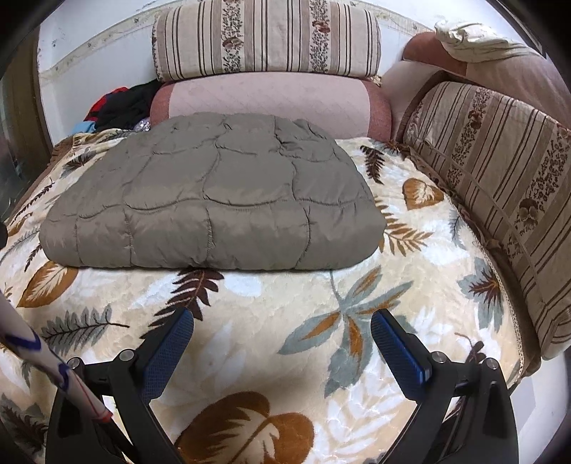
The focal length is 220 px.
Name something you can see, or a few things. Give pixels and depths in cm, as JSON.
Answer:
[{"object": "pink bolster cushion", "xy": [271, 96], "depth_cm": 53.3}, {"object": "taupe quilted padded garment", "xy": [211, 193], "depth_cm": 21.5}]

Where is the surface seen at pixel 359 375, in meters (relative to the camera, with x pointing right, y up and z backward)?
(0.075, -0.127, -0.179)

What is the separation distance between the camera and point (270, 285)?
254 mm

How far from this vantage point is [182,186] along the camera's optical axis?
21.3 cm

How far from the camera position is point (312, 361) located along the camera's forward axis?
7.51 inches

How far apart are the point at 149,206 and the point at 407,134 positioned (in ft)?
2.385

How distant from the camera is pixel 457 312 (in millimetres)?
214

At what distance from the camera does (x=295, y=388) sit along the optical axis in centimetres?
17.2

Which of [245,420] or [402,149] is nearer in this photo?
[245,420]

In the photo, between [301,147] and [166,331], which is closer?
[166,331]

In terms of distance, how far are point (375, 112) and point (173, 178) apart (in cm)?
64.9

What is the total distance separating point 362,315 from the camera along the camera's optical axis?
0.225m

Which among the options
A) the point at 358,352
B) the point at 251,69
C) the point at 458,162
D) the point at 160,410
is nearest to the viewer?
the point at 160,410

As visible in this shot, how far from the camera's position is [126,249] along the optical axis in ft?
0.678

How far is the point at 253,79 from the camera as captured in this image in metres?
0.520

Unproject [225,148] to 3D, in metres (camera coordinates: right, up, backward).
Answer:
(-0.076, 0.130, -0.264)

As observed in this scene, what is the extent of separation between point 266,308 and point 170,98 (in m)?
0.688

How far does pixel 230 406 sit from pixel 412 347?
0.539 ft
